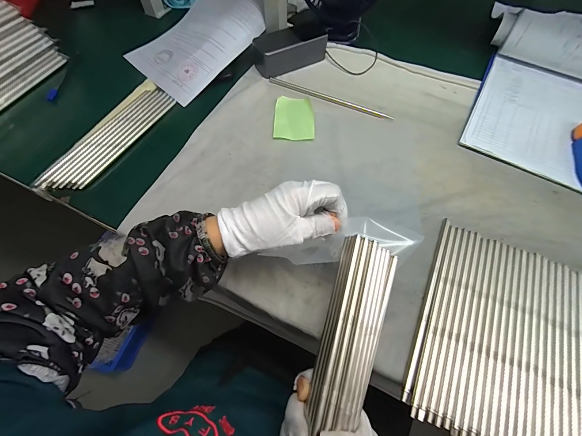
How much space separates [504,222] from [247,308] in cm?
35.6

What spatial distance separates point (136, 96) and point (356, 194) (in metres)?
0.41

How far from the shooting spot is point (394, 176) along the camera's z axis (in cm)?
41.5

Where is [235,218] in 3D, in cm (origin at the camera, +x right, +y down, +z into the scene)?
(-5.0, 0.0, 25.8)

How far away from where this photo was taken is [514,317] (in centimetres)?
32.2

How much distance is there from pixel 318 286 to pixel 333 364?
0.348ft

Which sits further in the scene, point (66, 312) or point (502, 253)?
point (502, 253)

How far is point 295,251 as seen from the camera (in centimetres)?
30.1

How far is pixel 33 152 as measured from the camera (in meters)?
0.61

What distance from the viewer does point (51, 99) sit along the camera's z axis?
0.51 m

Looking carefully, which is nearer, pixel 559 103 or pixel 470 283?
pixel 470 283

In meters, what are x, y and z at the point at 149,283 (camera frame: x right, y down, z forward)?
(-0.123, 0.057, 0.252)

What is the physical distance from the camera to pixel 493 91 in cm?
50.0

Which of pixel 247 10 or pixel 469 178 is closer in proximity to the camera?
pixel 469 178

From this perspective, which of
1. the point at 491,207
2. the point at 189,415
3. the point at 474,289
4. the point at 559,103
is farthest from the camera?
the point at 559,103

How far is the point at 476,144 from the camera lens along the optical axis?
0.45m

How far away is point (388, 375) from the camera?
29.9cm

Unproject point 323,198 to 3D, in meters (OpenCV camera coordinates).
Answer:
(0.029, -0.017, 0.262)

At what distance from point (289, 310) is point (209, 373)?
0.616 ft

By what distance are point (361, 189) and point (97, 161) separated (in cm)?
39.3

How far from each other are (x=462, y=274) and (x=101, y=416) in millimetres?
376

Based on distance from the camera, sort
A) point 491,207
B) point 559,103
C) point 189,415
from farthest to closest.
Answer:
point 559,103, point 491,207, point 189,415

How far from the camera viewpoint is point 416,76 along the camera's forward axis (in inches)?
20.93
